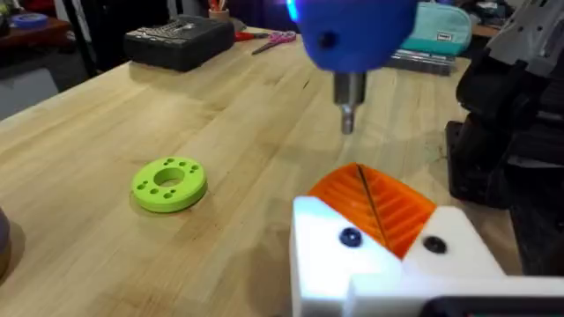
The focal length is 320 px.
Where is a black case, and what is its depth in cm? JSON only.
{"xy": [177, 45], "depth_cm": 68.7}
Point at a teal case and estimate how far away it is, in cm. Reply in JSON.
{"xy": [441, 35], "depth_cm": 72.0}
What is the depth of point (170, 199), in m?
0.370
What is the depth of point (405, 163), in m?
0.469
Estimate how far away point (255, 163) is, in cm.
46.1
